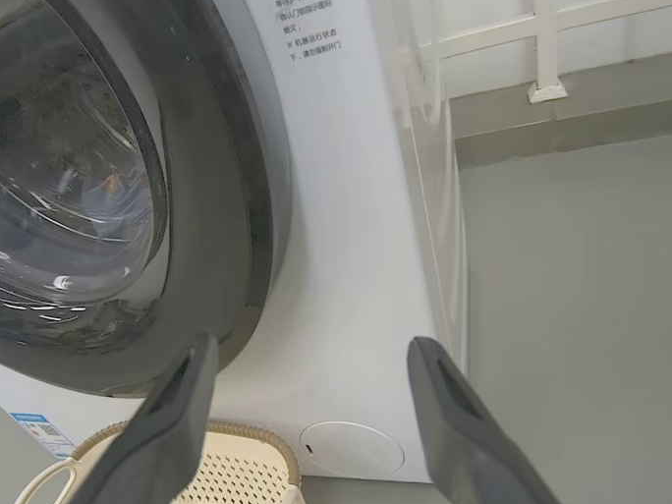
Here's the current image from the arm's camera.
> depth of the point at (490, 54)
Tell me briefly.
It's about 101.5 cm away.
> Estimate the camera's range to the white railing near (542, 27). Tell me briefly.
The white railing near (542, 27) sits about 93.5 cm away.
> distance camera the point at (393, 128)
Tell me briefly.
The point at (393, 128) sits about 26.9 cm away.
